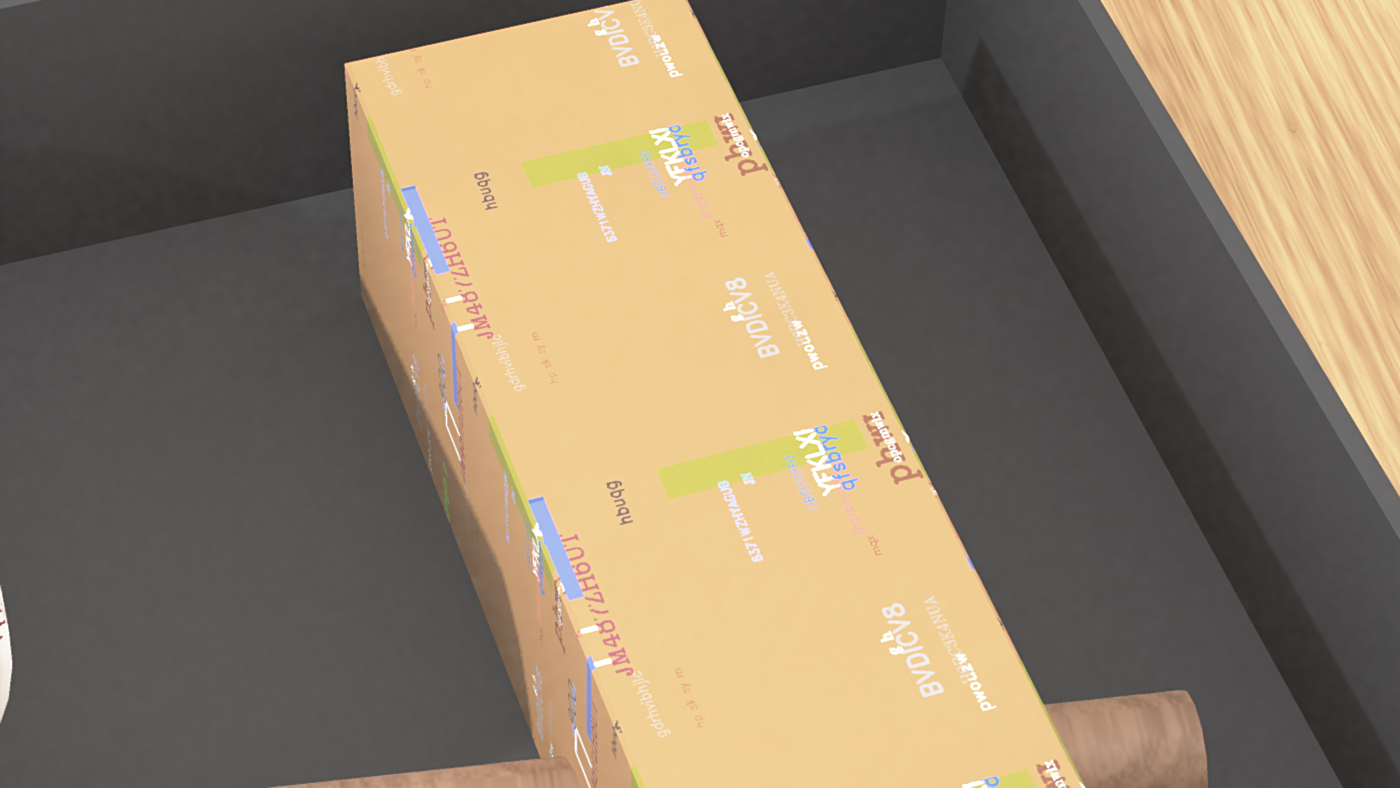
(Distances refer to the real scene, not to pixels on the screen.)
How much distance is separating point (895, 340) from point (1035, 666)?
8.9cm

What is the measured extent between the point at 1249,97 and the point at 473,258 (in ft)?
0.727

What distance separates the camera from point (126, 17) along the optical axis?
2.368ft

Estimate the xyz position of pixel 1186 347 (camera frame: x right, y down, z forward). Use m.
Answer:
(0.097, -0.009, 0.705)

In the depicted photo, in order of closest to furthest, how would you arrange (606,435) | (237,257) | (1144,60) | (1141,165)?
(606,435)
(1141,165)
(237,257)
(1144,60)

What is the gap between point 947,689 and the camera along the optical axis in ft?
1.990

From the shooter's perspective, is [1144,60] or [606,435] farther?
[1144,60]

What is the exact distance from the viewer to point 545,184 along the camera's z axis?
684 millimetres

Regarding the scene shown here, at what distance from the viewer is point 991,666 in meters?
0.610

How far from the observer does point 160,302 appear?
0.755 m

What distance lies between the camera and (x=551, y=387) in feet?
2.132

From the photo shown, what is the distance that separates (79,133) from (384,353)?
78mm

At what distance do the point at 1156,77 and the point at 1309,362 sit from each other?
0.563ft

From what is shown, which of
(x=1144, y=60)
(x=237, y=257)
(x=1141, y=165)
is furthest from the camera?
(x=1144, y=60)

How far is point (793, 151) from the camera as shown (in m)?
0.790

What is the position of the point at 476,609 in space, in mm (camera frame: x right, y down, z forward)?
(-44, 43, 703)

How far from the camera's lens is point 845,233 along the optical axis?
77.3 cm

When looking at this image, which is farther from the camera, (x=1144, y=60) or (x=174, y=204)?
(x=1144, y=60)

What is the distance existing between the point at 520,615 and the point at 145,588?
0.087m

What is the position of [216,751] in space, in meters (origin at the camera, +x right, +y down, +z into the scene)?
(-0.093, 0.068, 0.679)

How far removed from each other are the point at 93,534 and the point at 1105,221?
0.216m

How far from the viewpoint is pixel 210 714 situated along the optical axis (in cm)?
68.5
